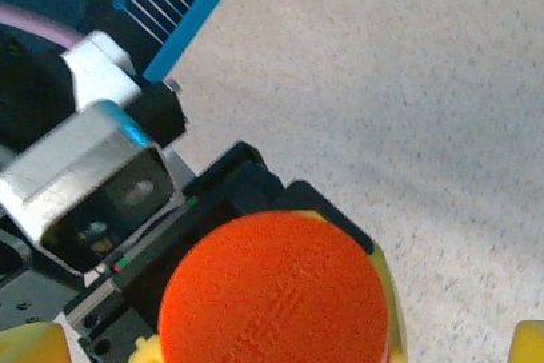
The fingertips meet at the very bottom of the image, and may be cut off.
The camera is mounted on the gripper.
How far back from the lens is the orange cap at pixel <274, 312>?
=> 4 inches
